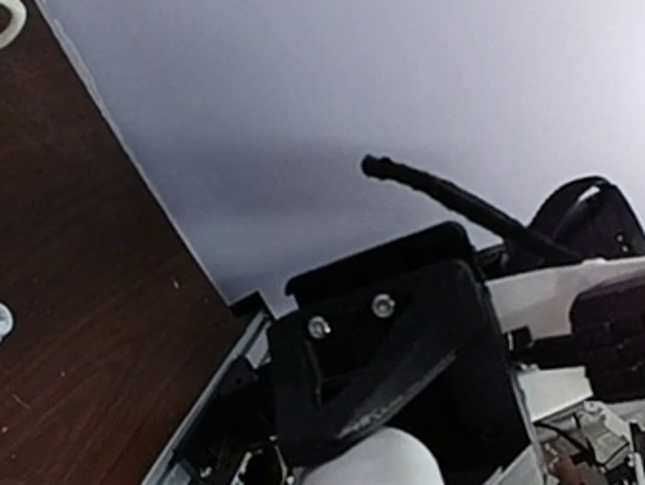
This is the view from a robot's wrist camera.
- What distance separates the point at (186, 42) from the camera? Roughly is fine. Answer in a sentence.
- Looking through the camera, the point at (186, 42) is about 0.77 m away.
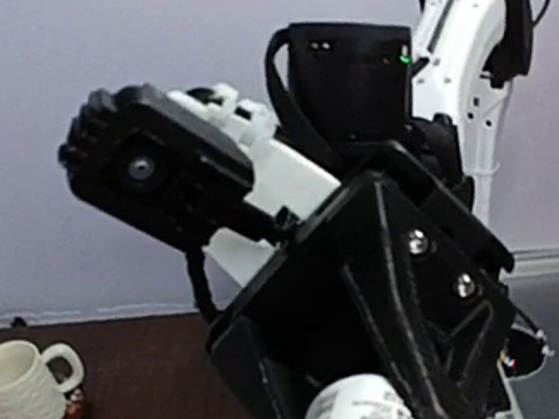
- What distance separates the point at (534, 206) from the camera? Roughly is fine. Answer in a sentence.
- Looking through the camera, the point at (534, 206) is about 0.79 m away.
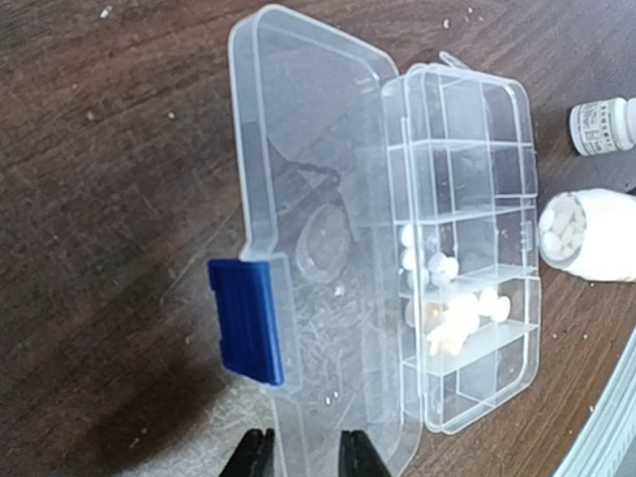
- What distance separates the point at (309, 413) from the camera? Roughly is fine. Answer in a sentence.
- Looking through the camera, the point at (309, 413) is about 0.12 m away.
